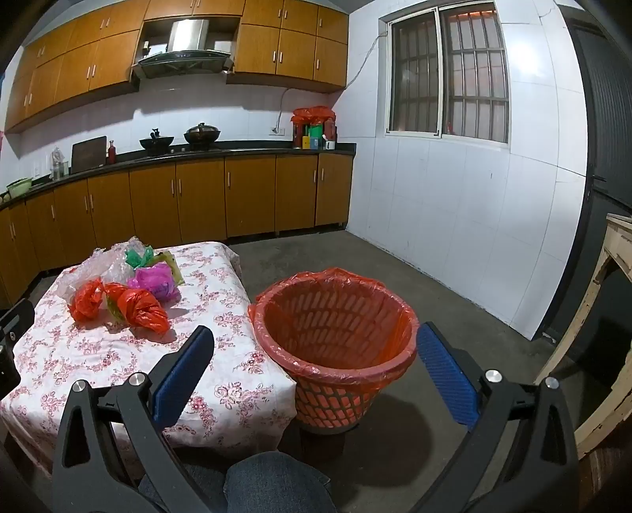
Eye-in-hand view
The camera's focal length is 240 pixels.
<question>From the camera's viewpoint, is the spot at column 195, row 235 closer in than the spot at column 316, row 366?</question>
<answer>no</answer>
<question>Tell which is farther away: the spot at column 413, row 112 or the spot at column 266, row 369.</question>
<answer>the spot at column 413, row 112</answer>
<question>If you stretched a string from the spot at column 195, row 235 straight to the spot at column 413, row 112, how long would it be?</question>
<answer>roughly 203.8 centimeters</answer>
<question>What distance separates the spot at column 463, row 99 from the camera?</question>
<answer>roughly 122.8 centimeters</answer>
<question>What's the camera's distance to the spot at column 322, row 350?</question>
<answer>roughly 55.2 centimeters</answer>
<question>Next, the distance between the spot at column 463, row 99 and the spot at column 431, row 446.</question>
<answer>roughly 198.1 centimeters</answer>
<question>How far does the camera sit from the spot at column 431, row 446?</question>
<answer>roughly 52.6 centimeters</answer>
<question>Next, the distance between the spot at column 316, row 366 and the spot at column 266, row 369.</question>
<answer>roughly 6.5 centimeters</answer>
